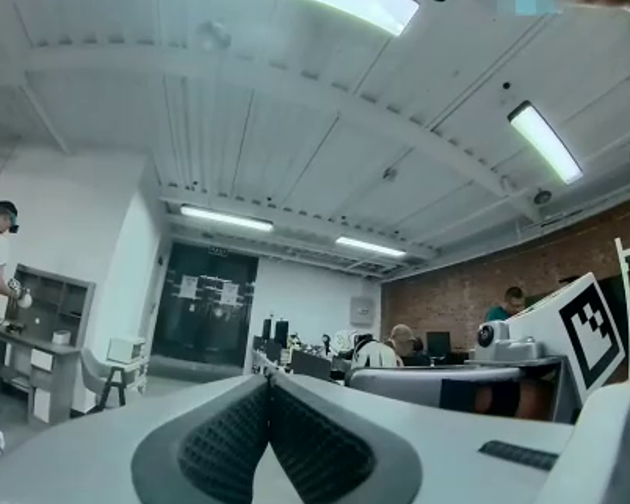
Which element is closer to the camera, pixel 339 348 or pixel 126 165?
pixel 126 165

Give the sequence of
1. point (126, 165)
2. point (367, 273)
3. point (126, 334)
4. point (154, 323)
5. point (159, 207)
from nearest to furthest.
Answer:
point (126, 165) < point (126, 334) < point (159, 207) < point (154, 323) < point (367, 273)

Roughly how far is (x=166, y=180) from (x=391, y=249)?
3.799m

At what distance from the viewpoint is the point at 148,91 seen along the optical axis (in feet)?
5.229

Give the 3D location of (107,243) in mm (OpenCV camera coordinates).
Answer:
(-2105, -109, 1860)

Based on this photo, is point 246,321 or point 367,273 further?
point 367,273

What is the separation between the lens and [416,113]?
1.990 meters

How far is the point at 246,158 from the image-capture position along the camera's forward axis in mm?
2638

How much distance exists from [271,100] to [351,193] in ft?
5.719

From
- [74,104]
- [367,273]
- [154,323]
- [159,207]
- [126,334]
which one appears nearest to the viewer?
[74,104]

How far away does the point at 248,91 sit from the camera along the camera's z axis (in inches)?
70.38

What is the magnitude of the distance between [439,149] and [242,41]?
1996mm

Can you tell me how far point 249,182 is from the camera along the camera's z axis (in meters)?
3.093

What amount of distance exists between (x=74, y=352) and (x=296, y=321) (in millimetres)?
3918

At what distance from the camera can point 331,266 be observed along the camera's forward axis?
5219 mm

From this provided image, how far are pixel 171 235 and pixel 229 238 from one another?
1.239m

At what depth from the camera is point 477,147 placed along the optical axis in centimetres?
230.2

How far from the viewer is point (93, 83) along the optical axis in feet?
4.364

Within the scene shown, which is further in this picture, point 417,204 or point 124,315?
point 417,204

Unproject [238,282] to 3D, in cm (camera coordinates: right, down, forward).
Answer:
(-158.2, 64.5, 475.7)

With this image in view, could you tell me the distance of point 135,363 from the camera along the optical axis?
2108mm

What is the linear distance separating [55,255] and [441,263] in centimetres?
627.6

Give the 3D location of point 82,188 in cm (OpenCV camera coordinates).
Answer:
(-257.3, -76.8, 185.2)
